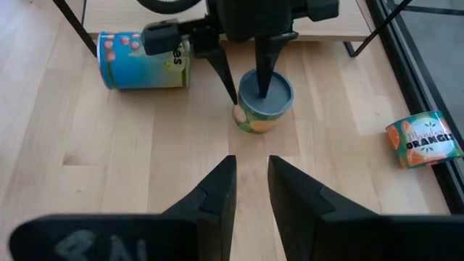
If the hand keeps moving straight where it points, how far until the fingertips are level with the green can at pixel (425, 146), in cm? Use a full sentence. Ignoring sideways offset, the green can at pixel (425, 146) is ahead of the fingertips along the tool axis by 16.1 cm.
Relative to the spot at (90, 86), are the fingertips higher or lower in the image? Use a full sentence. In the image, the fingertips appear lower than the spot at (90, 86).
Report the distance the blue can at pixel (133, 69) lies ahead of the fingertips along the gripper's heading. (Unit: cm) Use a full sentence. Measured along the approach axis, the fingertips are short of the blue can at pixel (133, 69) by 17.5 cm.
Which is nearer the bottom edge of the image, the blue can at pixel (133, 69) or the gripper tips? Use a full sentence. The gripper tips are nearer the bottom of the image than the blue can at pixel (133, 69).
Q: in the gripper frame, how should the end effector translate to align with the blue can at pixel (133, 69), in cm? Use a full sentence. Relative to where the gripper currently aims, the blue can at pixel (133, 69) lies 12.3 cm to the left and 2.8 cm up.
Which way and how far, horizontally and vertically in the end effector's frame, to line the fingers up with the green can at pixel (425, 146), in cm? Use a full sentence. In gripper coordinates, pointing the fingers straight at the green can at pixel (425, 146) calls for a shift of 22.0 cm to the right and 5.9 cm down.
